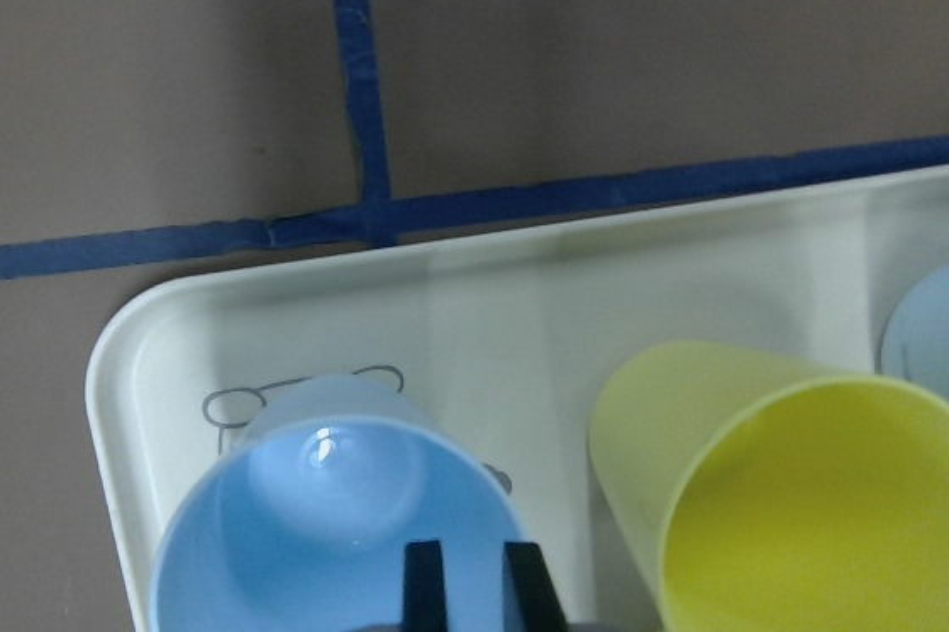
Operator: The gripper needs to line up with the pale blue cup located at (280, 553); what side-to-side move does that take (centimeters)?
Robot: 4.9 centimeters to the left
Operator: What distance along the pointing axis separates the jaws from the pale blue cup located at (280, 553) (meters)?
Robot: About 0.053 meters
